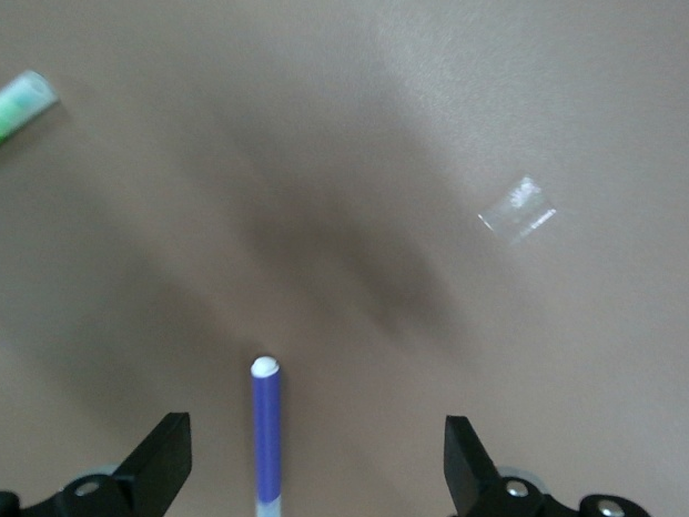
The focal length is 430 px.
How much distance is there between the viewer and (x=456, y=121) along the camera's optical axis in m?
0.199

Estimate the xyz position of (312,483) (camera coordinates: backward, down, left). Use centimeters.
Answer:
(-26.7, 14.1, 2.0)

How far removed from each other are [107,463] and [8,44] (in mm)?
249

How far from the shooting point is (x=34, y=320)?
0.254m

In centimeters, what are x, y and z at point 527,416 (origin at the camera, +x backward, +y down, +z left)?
(-23.9, 8.9, -10.3)

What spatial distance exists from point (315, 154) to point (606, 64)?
134mm

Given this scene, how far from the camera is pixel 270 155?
212 mm

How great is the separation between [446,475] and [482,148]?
141 mm

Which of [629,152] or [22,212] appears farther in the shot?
[22,212]

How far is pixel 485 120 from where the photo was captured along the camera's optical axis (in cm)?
19.7

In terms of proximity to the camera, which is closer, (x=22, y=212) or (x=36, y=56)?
(x=36, y=56)

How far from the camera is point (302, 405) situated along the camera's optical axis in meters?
0.252

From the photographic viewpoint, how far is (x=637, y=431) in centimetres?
23.4

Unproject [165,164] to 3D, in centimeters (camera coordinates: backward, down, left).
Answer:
(-21.9, -4.8, 9.1)

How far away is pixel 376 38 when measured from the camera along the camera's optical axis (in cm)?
19.2

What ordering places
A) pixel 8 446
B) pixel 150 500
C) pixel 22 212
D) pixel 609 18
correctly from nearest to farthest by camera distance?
pixel 150 500, pixel 609 18, pixel 22 212, pixel 8 446

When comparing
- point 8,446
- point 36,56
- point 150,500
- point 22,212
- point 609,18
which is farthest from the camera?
point 8,446

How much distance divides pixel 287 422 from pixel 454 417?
140mm

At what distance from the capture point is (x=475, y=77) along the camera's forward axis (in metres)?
0.192

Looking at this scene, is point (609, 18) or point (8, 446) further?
point (8, 446)

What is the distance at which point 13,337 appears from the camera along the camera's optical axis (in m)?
0.259

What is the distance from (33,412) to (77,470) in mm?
49

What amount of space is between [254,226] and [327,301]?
55mm
